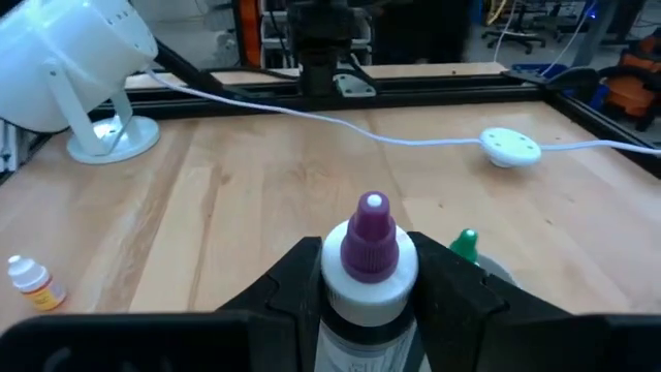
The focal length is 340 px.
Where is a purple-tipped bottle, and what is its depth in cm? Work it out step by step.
Position in the image: (370, 249)
Opposite edges: (361, 197), (374, 282)
Size in pixels = √((374 - 361)² + (282 - 197)²) = 86 px
Real size ≈ 2.2 cm
Depth = focal length × real size / size in pixels = 340 × 2.2 / 86 = 8.7 cm
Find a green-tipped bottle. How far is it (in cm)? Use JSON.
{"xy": [465, 239], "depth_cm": 14.4}
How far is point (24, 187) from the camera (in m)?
0.353
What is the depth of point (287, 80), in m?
0.588
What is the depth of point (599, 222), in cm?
32.0
